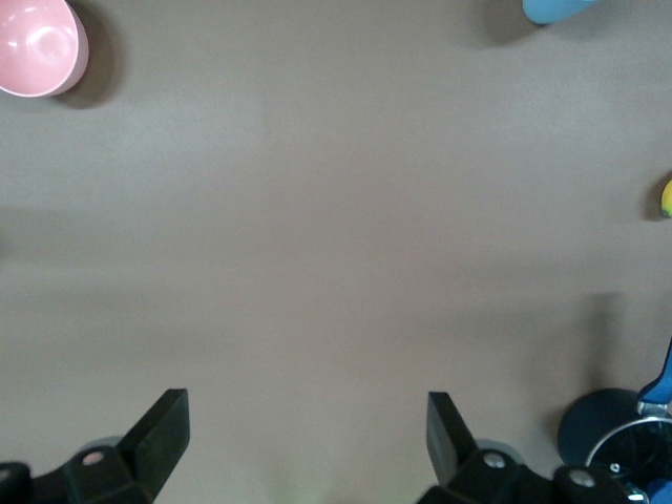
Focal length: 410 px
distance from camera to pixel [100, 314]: 23.6 inches
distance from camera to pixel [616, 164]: 21.0 inches
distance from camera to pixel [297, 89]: 20.8 inches
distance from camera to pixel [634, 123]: 20.6 inches
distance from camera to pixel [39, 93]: 19.0 inches
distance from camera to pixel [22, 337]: 24.0 inches
